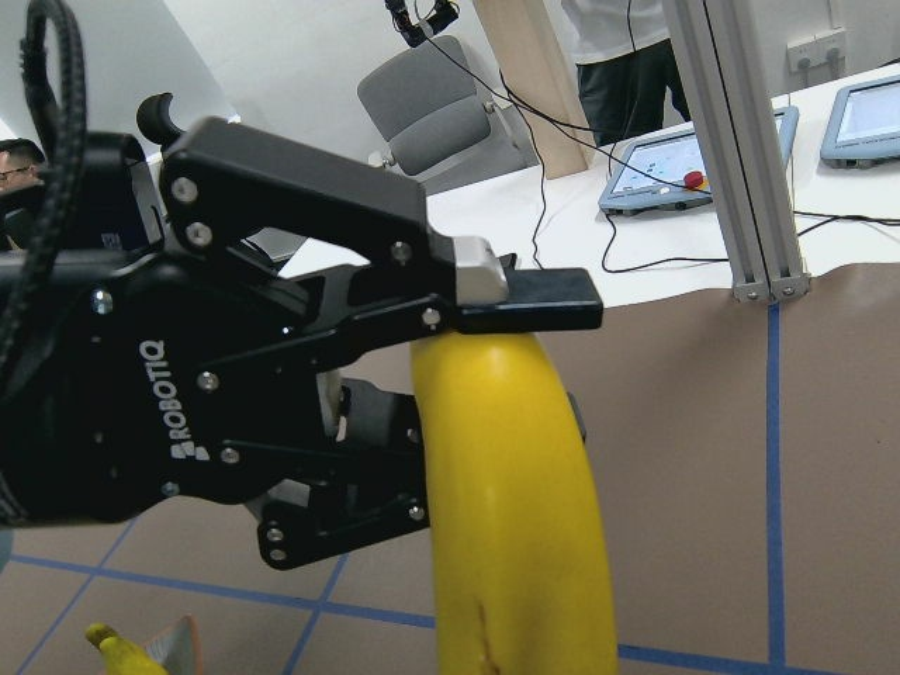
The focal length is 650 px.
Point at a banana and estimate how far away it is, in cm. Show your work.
Position in the image: (523, 596)
Endpoints: (431, 512), (595, 498)
Size in the image = √((595 - 431)² + (512 - 498)²) = 165 px
True size ≈ 3.6 cm
Distance from the camera = focal length · true size / size in the image = 650 · 3.6 / 165 = 14.2 cm
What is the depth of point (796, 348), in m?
0.601
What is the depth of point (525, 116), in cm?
129.8
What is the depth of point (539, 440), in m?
0.139
